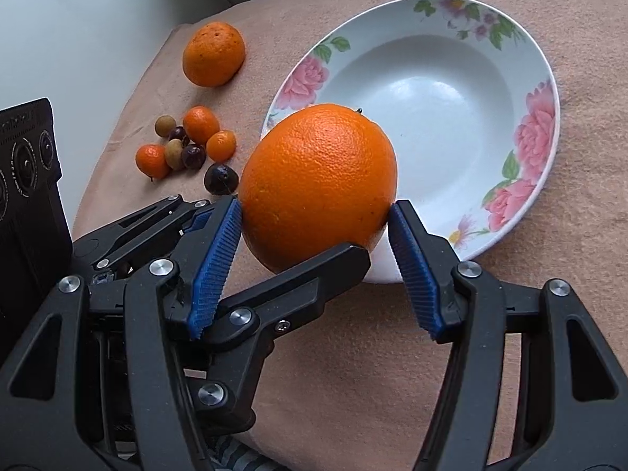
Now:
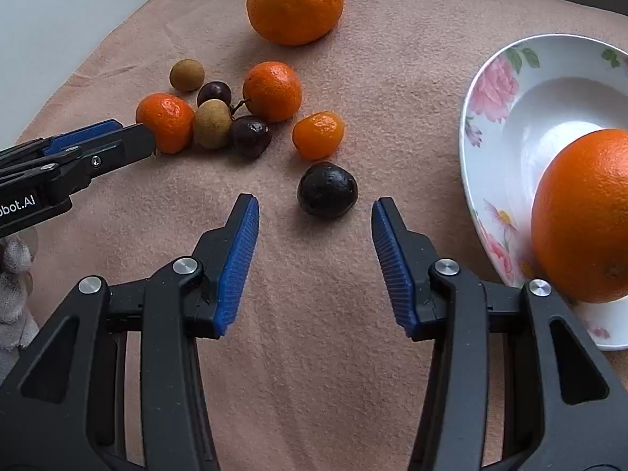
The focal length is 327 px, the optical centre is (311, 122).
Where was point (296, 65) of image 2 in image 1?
[220, 100]
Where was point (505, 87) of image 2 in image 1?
[314, 78]
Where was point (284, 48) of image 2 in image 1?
[216, 89]
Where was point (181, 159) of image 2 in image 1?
[166, 179]
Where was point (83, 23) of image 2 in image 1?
[103, 106]
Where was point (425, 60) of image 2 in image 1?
[291, 68]
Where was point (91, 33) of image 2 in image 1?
[111, 111]
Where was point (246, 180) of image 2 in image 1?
[193, 182]
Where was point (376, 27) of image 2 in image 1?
[266, 52]
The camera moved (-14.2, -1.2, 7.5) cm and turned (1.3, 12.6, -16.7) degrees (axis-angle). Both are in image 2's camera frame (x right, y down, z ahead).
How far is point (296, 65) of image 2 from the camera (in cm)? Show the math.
Match in image 1: (220, 100)
Lens distortion: small
Corrected for the turn = (220, 100) rotated by (-1.3, -12.6, 16.7) degrees = (148, 67)
Shift in x = 148 - 296 = -148 px
Pixels from centre = 148 - 311 = -163 px
Depth = (focal length * move right - pixels from centre * move ahead) / shift = (327 * (-14.2) - (-163) * 7.5) / (-148) = (-4643.4 - (-1222.5)) / (-148) = -3420.9 / (-148) = 23.1 cm
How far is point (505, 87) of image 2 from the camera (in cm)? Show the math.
Match in image 1: (314, 78)
Lens distortion: too large to triangulate
Depth: about 15.1 cm
